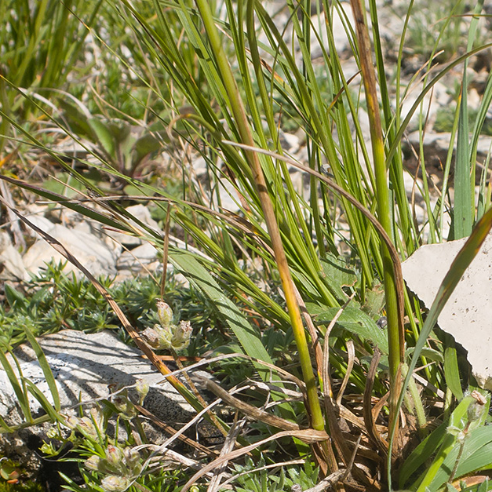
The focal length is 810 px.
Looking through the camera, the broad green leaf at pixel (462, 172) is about 31cm away.
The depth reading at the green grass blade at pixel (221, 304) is 31cm.
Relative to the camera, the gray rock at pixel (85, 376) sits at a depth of 36cm.
